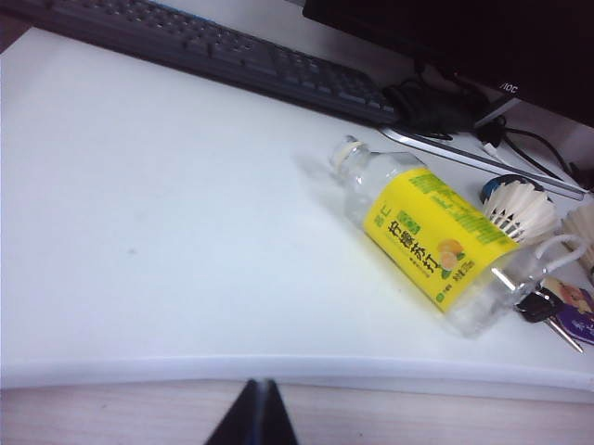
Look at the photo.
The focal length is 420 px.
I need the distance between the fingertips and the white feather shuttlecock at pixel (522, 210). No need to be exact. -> 308 mm
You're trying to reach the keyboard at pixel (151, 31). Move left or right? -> left
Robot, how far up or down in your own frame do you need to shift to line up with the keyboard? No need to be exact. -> 45 mm up
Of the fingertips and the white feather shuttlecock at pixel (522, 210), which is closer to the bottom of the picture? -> the fingertips
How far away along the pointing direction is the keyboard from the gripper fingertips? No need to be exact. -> 364 mm
